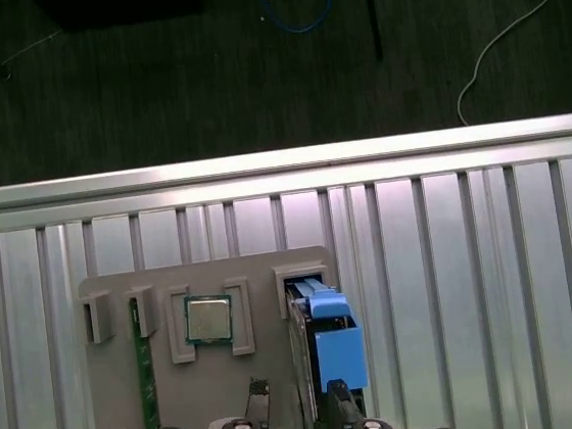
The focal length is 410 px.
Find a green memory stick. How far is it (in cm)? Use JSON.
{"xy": [145, 369], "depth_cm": 30.4}
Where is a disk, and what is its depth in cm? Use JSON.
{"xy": [331, 339], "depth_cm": 17.4}
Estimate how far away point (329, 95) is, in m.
1.173
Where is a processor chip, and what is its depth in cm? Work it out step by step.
Position in the image: (207, 318)
Endpoints: (207, 296), (210, 342)
Size in the image = sqrt((210 - 207)**2 + (342 - 296)**2) = 46 px
Physical size ~ 3.5 cm
Distance from the camera = focal length * physical size / size in the image = 410 * 3.5 / 46 = 31.2 cm
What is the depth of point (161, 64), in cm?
116.9
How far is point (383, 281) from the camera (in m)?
0.334
